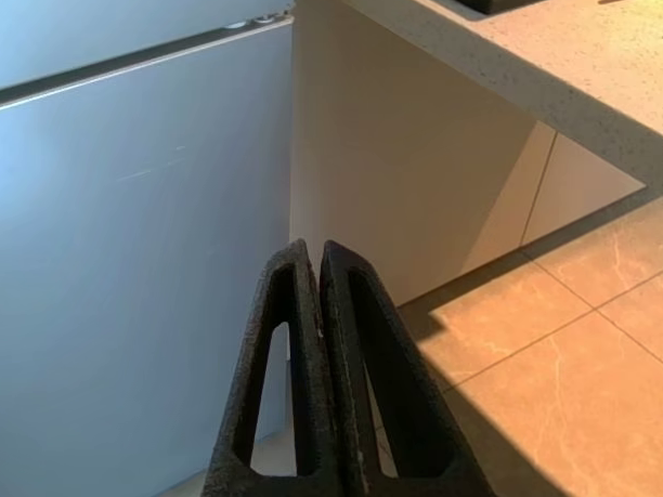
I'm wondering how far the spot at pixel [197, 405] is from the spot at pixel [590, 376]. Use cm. About 78.0 cm, straight-line.
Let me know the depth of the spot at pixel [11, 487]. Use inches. It's roughly 35.6 in from the lens.
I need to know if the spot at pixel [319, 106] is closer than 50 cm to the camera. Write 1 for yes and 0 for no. 0
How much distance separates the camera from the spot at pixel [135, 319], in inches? The camera is 33.7 in from the spot at pixel [135, 319].
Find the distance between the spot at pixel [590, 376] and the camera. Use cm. 139.2 cm or so.
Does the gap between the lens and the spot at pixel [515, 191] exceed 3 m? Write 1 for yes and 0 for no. 0
